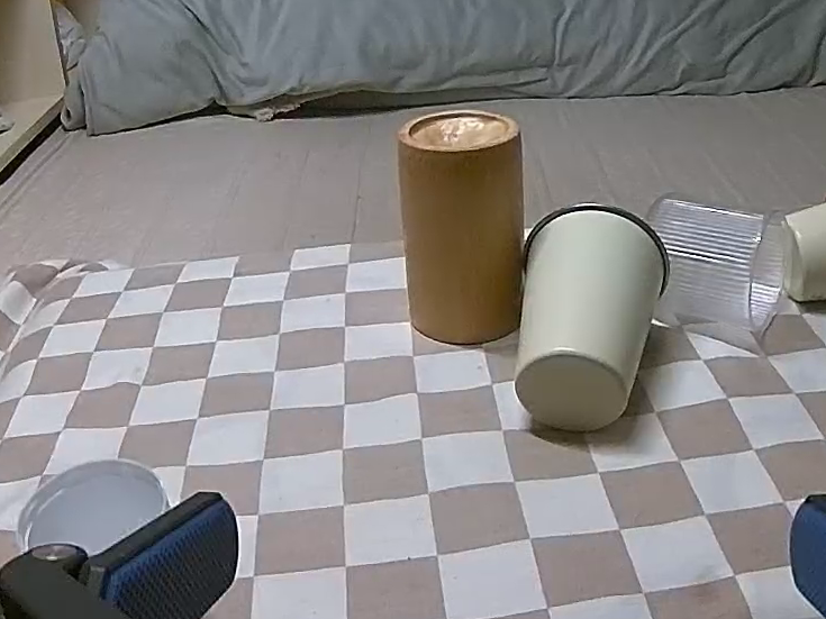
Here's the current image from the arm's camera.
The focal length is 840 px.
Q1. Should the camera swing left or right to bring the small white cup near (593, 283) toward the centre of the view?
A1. Right.

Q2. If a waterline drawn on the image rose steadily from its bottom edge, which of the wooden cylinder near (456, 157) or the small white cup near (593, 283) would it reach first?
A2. The small white cup.

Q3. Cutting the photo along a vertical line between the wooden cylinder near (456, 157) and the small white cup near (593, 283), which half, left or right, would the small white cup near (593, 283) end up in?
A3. Right.

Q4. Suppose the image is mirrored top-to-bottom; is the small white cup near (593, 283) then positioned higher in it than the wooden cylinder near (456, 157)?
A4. Yes.

